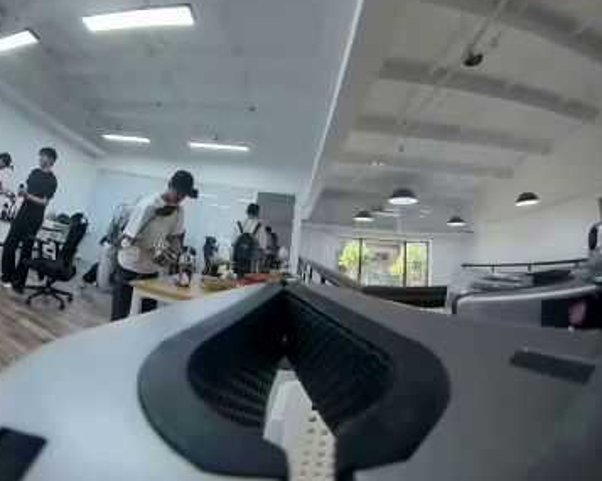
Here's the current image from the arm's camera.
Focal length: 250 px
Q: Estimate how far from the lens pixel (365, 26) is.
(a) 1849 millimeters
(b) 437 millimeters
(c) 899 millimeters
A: c
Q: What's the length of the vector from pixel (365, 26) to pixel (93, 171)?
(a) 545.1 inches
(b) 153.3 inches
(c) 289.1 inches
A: c
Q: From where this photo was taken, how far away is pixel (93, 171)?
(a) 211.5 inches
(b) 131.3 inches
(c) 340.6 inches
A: a
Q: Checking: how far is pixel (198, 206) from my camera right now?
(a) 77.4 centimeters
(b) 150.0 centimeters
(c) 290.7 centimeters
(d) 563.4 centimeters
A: d
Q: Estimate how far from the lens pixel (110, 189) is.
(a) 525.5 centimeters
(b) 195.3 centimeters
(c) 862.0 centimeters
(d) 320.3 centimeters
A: a
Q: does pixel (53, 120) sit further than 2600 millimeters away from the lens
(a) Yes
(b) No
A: a
